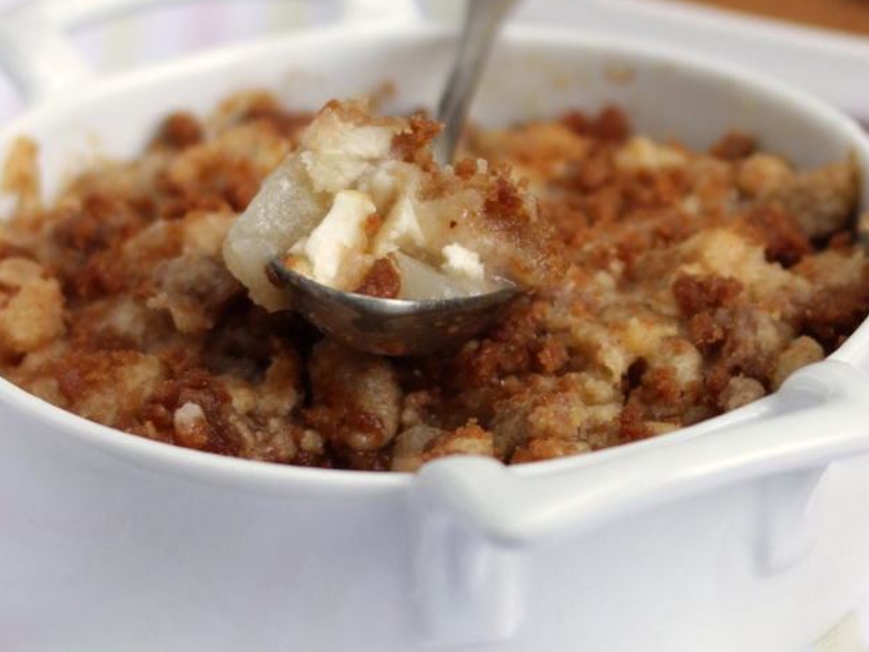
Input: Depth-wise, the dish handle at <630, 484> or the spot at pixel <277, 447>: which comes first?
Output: The dish handle at <630, 484>.
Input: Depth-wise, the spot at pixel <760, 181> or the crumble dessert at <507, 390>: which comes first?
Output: The crumble dessert at <507, 390>.
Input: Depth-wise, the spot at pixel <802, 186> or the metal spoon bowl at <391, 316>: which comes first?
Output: The metal spoon bowl at <391, 316>.
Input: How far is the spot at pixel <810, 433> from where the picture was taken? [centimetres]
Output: 22.3 centimetres.
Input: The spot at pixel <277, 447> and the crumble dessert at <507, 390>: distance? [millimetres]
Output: 33 millimetres.
